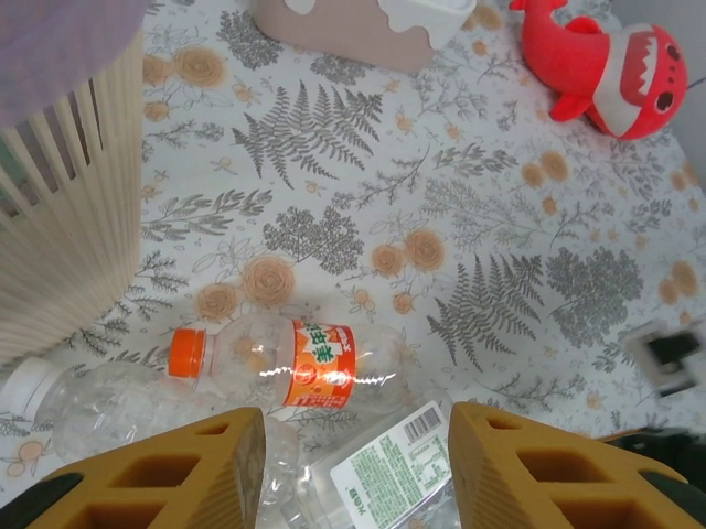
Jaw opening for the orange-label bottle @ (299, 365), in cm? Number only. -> 4.0
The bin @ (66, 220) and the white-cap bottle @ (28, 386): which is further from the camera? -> white-cap bottle
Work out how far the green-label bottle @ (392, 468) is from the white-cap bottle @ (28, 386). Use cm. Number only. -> 22.3
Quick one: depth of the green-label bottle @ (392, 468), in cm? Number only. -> 29.3
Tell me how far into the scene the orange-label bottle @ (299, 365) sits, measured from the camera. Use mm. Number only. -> 270
